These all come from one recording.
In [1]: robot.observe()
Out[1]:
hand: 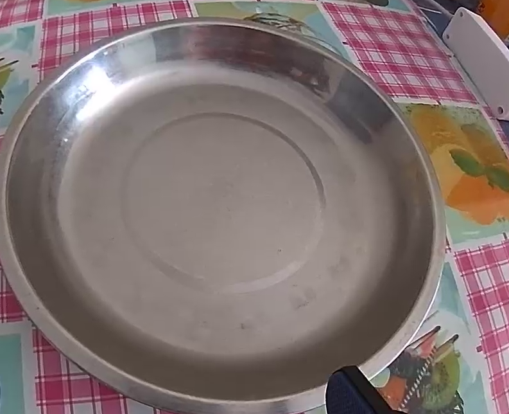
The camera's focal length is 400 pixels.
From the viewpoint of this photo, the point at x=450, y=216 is 246 mm away.
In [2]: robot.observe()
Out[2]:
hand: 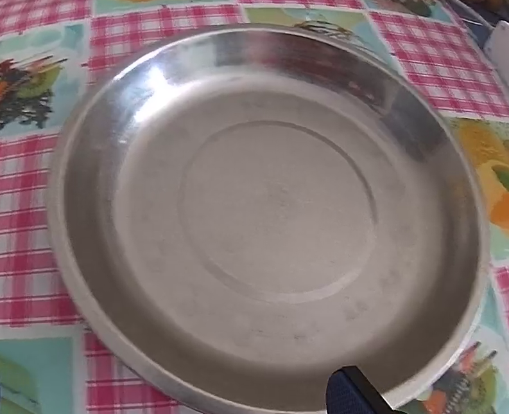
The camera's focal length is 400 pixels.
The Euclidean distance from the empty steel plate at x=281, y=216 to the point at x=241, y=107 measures 80 mm.
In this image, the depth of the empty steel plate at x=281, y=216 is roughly 216 mm.
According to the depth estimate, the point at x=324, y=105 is 260 mm from the camera.
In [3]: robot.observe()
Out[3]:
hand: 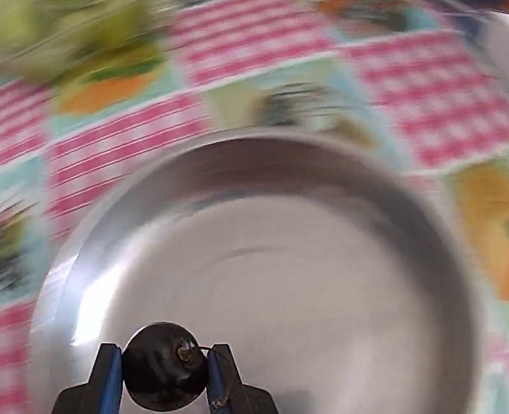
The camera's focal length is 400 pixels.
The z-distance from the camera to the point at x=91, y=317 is 203 mm.
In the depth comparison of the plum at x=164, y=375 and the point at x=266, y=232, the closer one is the plum at x=164, y=375.
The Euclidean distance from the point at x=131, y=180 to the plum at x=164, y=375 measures 137 mm.
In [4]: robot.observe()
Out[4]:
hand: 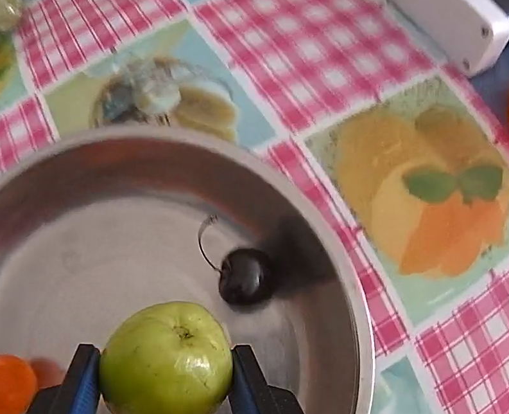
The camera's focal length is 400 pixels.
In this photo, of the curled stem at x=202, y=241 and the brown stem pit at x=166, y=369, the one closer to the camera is the brown stem pit.
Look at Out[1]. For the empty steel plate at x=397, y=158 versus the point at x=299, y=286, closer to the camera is the point at x=299, y=286.
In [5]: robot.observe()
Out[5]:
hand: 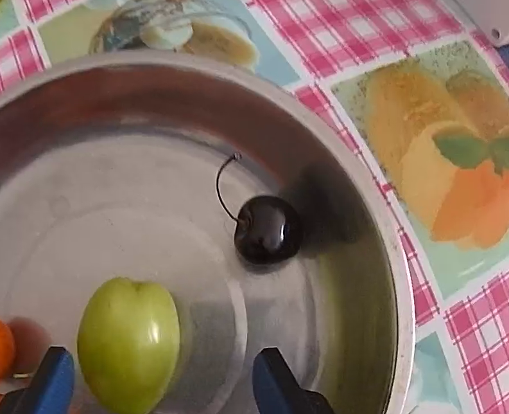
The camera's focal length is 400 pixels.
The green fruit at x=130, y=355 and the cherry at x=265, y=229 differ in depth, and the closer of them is the green fruit.
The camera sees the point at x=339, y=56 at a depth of 200 mm.
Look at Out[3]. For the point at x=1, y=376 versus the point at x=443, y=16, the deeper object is the point at x=443, y=16.
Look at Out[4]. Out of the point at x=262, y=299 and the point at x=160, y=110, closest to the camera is the point at x=262, y=299.
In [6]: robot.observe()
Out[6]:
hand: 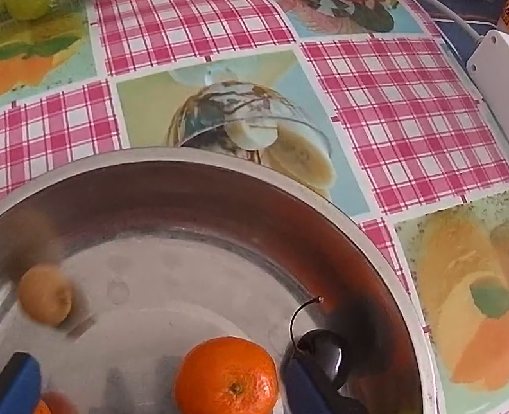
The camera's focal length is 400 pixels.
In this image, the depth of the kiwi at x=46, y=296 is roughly 158 mm.
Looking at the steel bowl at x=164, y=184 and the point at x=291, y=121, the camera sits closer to the steel bowl at x=164, y=184.
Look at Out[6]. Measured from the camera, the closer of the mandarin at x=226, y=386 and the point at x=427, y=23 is the mandarin at x=226, y=386.
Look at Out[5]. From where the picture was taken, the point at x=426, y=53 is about 205 mm away.
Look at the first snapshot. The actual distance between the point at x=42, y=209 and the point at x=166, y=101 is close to 106 mm.
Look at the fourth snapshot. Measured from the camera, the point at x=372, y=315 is 186 mm away.
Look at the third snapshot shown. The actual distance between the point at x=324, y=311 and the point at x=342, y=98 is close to 155 mm.
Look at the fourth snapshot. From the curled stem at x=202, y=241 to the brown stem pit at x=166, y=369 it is 110 mm.
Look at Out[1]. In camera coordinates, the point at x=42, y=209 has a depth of 180 mm.
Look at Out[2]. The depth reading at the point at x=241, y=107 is 250 mm.
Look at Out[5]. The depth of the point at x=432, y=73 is 201 mm.
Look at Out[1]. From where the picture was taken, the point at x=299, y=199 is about 226 mm away.
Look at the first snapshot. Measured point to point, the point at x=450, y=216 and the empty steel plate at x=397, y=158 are 59 mm apart.
